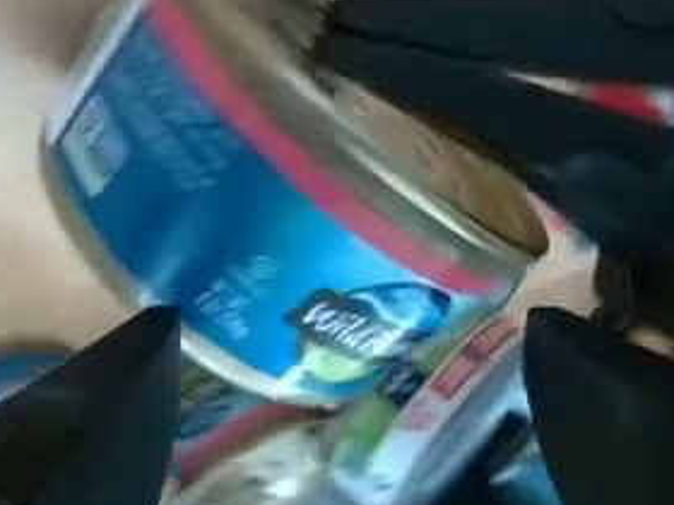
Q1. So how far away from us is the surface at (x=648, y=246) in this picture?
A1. 11.4 centimeters

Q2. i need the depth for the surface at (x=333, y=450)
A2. 25.1 centimeters

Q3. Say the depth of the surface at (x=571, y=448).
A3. 9.3 centimeters

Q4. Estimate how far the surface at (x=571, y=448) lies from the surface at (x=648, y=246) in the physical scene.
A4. 3.6 centimeters

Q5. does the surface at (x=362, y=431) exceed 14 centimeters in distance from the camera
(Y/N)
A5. Y

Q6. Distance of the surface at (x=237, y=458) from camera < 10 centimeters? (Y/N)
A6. N

